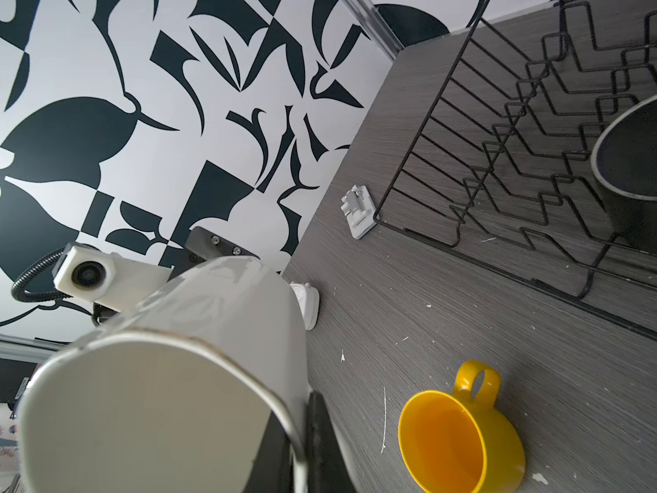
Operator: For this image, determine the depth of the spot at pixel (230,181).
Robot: 67.5 centimeters
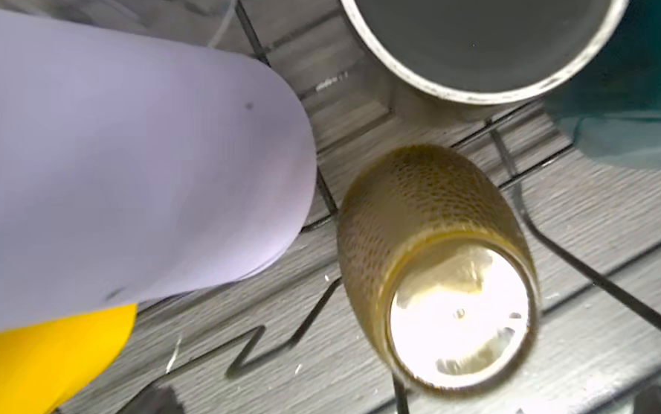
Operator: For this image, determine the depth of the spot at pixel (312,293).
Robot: 25.5 centimeters
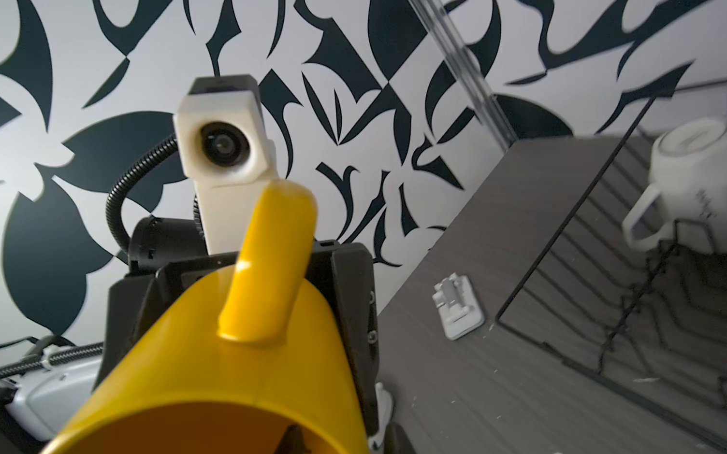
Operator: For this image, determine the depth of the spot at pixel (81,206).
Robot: 52.3 centimeters
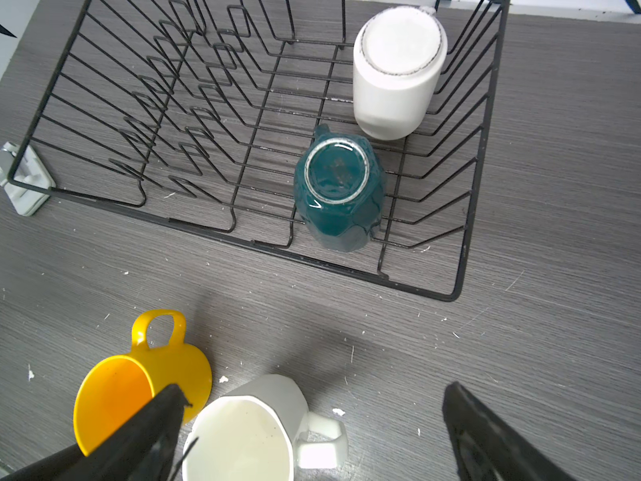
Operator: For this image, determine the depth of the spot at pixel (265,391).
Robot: 21.6 centimeters
